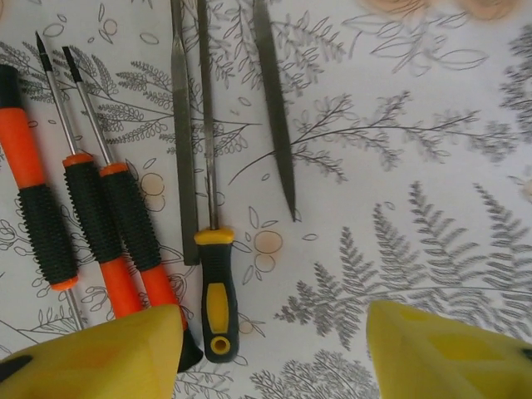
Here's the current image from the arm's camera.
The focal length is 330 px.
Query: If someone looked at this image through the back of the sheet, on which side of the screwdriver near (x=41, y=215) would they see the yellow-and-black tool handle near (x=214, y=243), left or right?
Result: left
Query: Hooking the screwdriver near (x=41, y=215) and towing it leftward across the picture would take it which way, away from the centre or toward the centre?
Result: away from the centre
